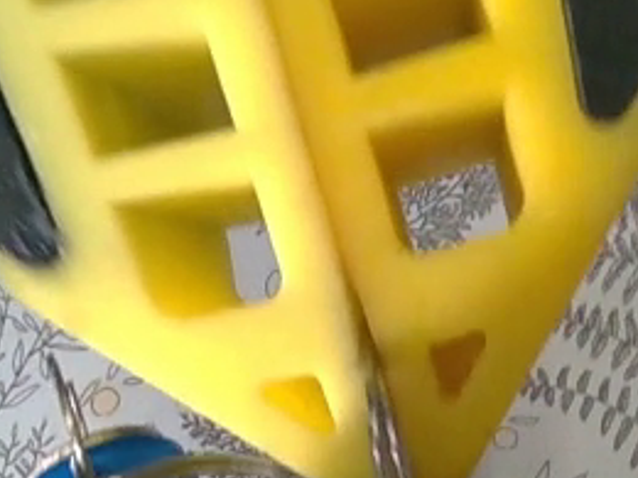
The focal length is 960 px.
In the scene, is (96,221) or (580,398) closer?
(96,221)

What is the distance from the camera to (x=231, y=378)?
0.076 m

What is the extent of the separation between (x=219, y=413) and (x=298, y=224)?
17mm

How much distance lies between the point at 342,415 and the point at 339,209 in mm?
17

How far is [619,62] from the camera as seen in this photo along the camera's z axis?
0.224 feet

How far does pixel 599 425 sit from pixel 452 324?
0.545 ft

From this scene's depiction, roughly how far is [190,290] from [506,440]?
163 mm

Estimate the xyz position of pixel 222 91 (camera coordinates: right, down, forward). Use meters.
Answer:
(-0.007, -0.011, 0.075)

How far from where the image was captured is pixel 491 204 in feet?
0.847

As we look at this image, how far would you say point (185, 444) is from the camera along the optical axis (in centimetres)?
23.5

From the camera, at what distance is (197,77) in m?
0.073

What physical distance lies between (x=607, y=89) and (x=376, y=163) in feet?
0.057

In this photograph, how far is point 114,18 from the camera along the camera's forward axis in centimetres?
6.8

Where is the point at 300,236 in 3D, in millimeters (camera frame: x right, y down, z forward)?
(-1, 0, 71)

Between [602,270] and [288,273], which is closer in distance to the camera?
[288,273]

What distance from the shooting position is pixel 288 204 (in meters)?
0.071

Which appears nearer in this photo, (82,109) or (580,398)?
(82,109)

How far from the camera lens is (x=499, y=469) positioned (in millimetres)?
223

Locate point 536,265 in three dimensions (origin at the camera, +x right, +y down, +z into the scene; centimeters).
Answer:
(1.7, 0.2, 7.3)

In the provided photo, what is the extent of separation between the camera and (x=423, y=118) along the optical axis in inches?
2.74
